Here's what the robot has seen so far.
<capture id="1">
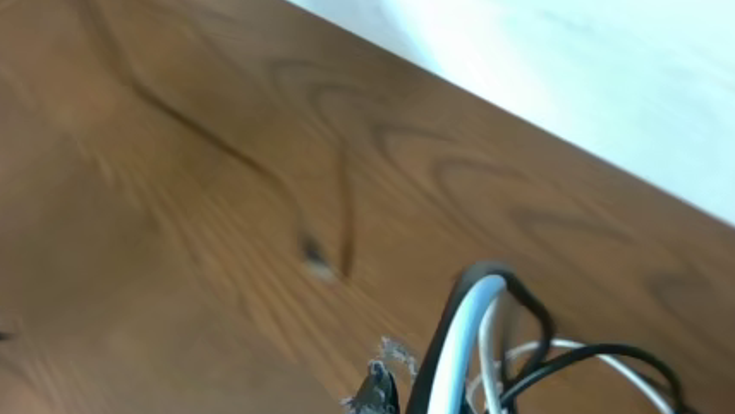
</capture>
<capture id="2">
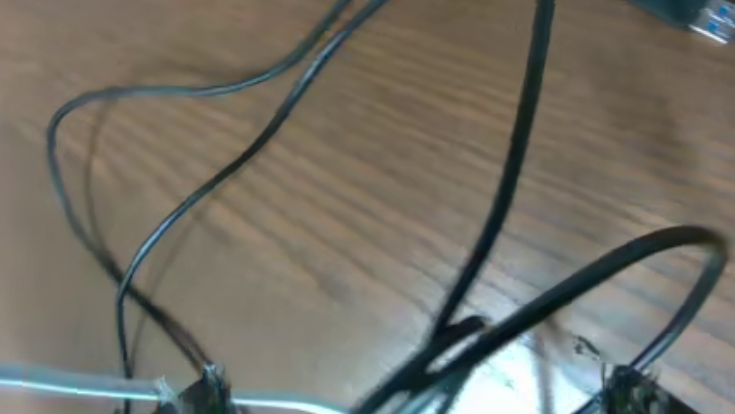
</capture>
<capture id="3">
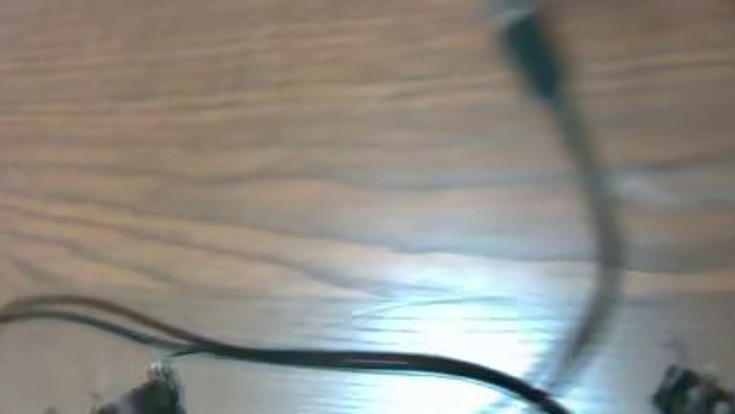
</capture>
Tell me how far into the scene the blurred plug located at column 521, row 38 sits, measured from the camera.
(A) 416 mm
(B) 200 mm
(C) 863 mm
(B)
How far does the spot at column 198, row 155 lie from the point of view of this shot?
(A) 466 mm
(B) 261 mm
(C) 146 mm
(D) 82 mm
(B)
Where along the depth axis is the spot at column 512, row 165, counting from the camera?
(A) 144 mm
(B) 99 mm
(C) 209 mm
(C)
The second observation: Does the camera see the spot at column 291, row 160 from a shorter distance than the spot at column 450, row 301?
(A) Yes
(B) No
(B)
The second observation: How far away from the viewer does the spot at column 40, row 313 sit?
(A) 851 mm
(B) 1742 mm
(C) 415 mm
(C)
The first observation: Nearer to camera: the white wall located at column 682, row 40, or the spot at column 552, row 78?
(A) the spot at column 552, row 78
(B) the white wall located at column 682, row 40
(B)
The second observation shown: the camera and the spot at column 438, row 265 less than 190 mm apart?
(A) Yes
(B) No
(B)
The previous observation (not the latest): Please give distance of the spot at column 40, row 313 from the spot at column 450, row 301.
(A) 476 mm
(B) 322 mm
(B)
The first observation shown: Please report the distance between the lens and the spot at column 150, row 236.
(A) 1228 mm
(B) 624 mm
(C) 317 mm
(B)
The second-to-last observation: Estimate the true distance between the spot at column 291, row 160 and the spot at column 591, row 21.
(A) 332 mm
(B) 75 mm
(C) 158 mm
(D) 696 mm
(C)
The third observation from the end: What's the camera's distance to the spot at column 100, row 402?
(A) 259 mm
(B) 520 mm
(B)
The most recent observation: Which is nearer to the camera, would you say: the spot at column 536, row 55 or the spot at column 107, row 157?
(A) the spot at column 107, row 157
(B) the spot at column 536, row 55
(B)
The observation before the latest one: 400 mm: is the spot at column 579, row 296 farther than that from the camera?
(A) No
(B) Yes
(A)
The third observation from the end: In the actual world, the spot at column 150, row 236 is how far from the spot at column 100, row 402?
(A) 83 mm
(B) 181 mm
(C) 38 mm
(B)
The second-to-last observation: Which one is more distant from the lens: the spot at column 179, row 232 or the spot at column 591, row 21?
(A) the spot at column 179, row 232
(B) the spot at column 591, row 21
(A)
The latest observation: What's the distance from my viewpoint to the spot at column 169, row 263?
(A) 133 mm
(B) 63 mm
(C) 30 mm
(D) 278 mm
(D)
